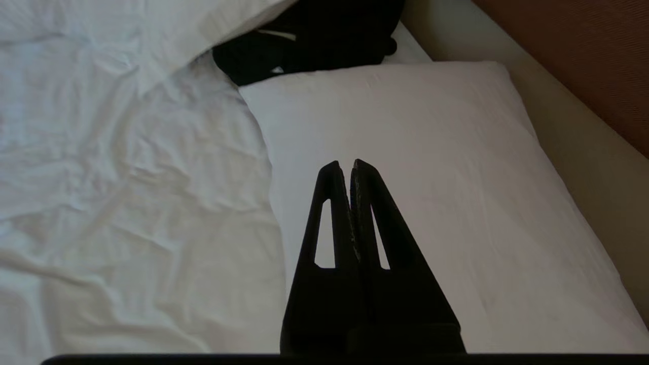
**Question:** Compute the depth of point (72, 252) in camera coordinates. Answer in cm. Just the number.
**Answer:** 50

**Question:** Work out how far the large white pillow at pixel (405, 167) is from the camera's viewpoint. Answer in cm. Just the number.
**Answer:** 36

**Question:** Is it more than 100 centimeters from the camera to point (28, 139)?
**Answer:** no

**Question:** Does the camera see point (288, 159) from a shorter distance than point (121, 221)?
**Answer:** yes

**Question:** What's the distance between the large white pillow at pixel (405, 167) and point (288, 159)? Answer in cm. Just the number.
**Answer:** 16

